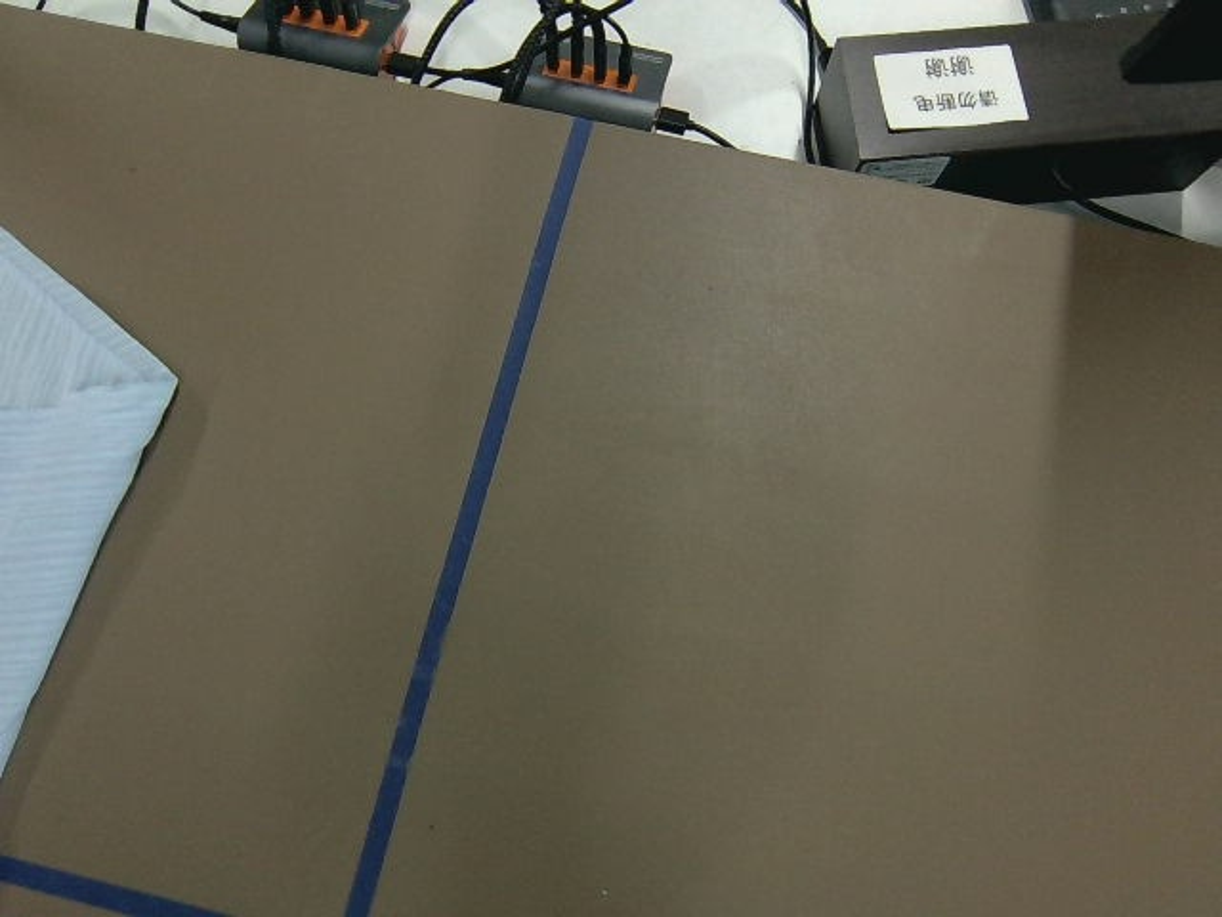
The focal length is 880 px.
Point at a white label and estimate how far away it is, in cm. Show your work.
Pixel: (957, 86)
Edges: (881, 94), (1018, 81)
Size in pixels = √((1018 - 881)² + (94 - 81)²) = 138 px
Real size ≈ 7.9 cm
Depth = focal length × real size / size in pixels = 880 × 7.9 / 138 = 50.4 cm
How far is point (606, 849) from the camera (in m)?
0.370
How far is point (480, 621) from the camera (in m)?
0.392
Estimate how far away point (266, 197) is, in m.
0.443
